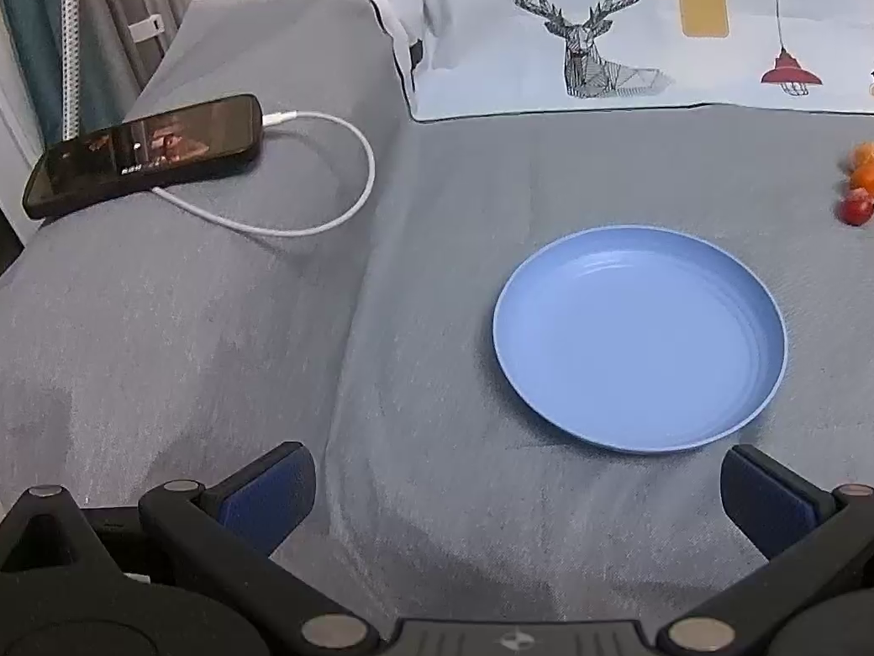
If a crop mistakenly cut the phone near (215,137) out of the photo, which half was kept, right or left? right
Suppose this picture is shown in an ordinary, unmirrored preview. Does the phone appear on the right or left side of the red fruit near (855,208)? left
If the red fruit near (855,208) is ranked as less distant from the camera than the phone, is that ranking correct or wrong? wrong
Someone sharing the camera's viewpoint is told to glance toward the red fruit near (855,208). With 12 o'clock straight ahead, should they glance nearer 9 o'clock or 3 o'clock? 3 o'clock
